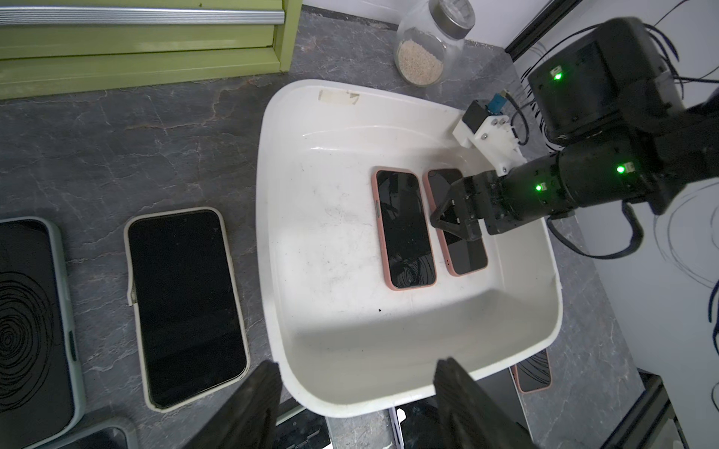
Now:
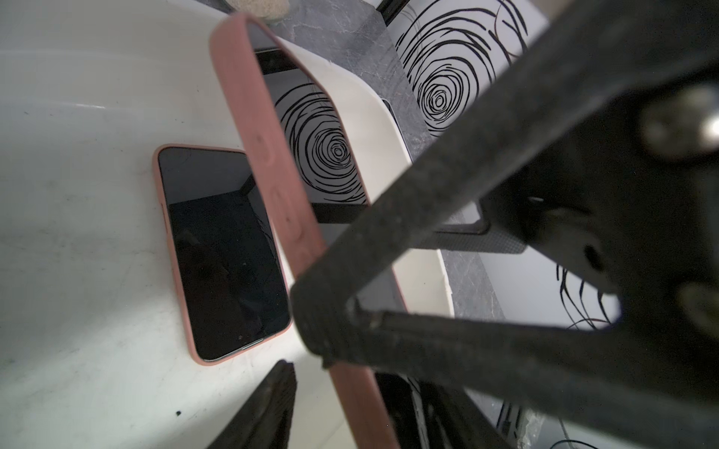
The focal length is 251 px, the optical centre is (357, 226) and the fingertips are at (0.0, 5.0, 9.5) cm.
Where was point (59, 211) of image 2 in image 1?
[340, 200]
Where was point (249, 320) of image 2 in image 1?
[413, 273]
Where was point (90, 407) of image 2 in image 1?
[349, 291]
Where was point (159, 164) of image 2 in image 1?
[376, 179]
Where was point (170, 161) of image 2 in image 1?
[380, 178]
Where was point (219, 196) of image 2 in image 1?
[400, 202]
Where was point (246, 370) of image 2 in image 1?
[408, 302]
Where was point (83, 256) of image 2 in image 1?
[347, 222]
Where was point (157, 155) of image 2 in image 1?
[375, 174]
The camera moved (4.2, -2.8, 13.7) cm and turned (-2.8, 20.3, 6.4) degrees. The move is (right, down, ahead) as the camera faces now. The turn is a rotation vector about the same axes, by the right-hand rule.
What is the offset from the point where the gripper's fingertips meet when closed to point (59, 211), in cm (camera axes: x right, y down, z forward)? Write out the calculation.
Same point in image 1: (340, 200)
Lens distortion: small
Corrected for the turn = (340, 200) rotated by (2.8, -20.3, -6.4) degrees = (240, 192)
Disparity in x = 240 - 59 = 181 px
Pixels from centre = 240 - 357 = -117 px
Depth = (focal length * move right - pixels from centre * move ahead) / disparity = (251 * 4.2 - (-117) * 13.7) / 181 = (1054.2 - (-1602.9)) / 181 = 2657.1 / 181 = 14.7 cm
Right of the camera = (x - centre x) * depth / focal length = (59 - 357) * 14.7 / 251 = -17.5 cm
Down from the camera = (y - centre y) * depth / focal length = (211 - 226) * 14.7 / 251 = -0.9 cm
Offset = (right, down, depth) - fingertips = (-17.5, -0.9, 14.7) - (0.0, 5.0, 9.5) = (-17.5, -5.9, 5.2) cm
Between the fingers? no
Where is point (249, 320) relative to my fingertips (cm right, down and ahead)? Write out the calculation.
Same point in image 1: (413, 273)
Lens distortion: small
Corrected for the turn = (413, 273) rotated by (2.8, -20.3, -6.4) degrees = (327, 258)
Disparity in x = 327 - 249 = 78 px
Pixels from centre = 327 - 357 = -30 px
Depth = (focal length * move right - pixels from centre * move ahead) / disparity = (251 * 4.2 - (-30) * 13.7) / 78 = (1054.2 - (-411)) / 78 = 1465.2 / 78 = 18.8 cm
Right of the camera ≈ -8.0 cm
Down from the camera ≈ 6.5 cm
Offset = (right, down, depth) - fingertips = (-8.0, 6.5, 18.8) - (0.0, 5.0, 9.5) = (-8.0, 1.5, 9.3) cm
Between the fingers? no
